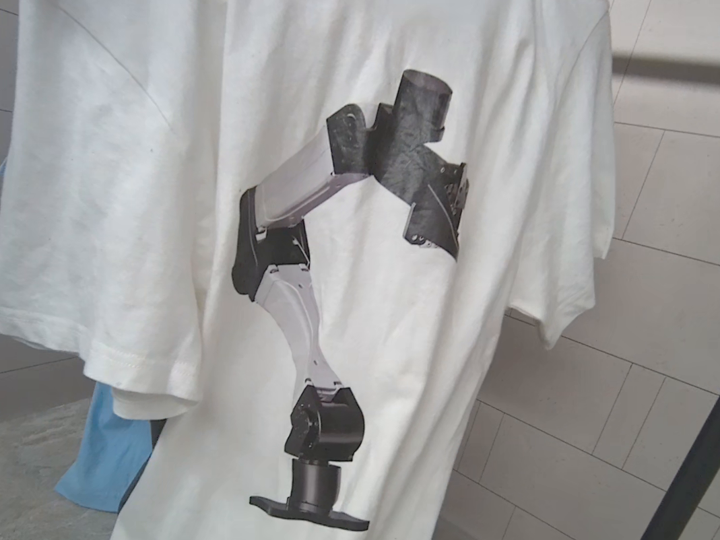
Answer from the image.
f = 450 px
- How far do you reckon point 192,139 is from point 710,292? I need it in inches.
- Measured point to point, point 192,139 and point 710,292 are 22.4 in apart.
- What's the camera-distance offset of point 440,55 beyond point 192,139? I need it in inches.
- Point 440,55 sits deeper in the scene than point 192,139, by 2.8 in.
- Depth reading at point 710,292? I need it in inches.
- The distance between the lens and point 710,292 is 21.0 in.
- Does the camera see point 233,225 at a greater distance than point 123,44? Answer yes or no.
- yes
- What's the range from the camera to point 665,331? I need it in inches.
- From the viewpoint of this photo, point 665,331 is 21.8 in away.
